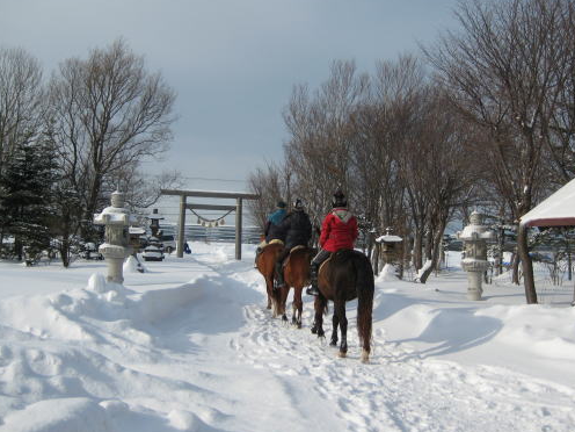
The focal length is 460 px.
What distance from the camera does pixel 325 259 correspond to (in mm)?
7293

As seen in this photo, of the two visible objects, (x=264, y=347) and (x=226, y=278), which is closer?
(x=264, y=347)

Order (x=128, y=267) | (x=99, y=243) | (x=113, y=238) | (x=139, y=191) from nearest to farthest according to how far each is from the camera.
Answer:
(x=113, y=238), (x=128, y=267), (x=99, y=243), (x=139, y=191)

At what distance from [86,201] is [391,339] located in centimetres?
2103

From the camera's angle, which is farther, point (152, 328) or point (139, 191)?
point (139, 191)

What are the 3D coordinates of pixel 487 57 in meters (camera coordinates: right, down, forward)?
(4.56, -3.61, 10.27)

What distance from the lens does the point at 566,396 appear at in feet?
14.8

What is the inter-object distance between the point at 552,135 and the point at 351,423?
40.9 ft

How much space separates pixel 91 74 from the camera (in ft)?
76.5

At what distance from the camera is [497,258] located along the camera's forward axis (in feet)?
87.2

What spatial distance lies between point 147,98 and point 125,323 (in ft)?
67.4

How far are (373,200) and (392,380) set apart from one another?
18.1 metres

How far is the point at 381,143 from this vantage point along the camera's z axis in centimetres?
1941

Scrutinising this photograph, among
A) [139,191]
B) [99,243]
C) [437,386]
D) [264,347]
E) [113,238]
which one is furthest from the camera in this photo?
[139,191]

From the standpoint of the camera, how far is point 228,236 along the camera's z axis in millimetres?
57504

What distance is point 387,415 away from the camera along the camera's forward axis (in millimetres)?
3988

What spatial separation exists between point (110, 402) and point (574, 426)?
3757 millimetres

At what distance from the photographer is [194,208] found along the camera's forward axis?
29.6 m

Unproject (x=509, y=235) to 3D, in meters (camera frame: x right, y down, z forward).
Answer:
(12.37, 1.07, 25.02)

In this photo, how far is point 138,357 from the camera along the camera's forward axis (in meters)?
5.48

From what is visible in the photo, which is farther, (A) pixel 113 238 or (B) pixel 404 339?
(A) pixel 113 238

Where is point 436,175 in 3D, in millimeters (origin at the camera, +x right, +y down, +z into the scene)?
(5974, -1602, 18116)

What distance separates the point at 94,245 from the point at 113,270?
42.7 ft
